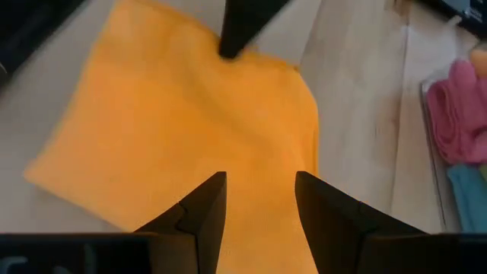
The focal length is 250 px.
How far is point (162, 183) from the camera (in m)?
0.176
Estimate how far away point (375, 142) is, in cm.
26.2
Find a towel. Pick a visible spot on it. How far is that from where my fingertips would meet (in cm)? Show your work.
Where the fingertips would meet: at (265, 181), depth ≈ 10.9 cm
Towel: at (457, 106), depth ≈ 26.6 cm
Forward = object depth - fingertip depth = 26.6 - 10.9 = 15.7 cm
Right of the fingertips ≈ 22.4 cm
Down from the fingertips ≈ -5.4 cm
Total distance = √(forward² + right² + down²) = √(15.7² + 22.4² + (-5.4)²) = 27.9 cm
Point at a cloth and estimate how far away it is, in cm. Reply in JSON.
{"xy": [179, 114], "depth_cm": 18.8}
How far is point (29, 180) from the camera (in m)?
0.156
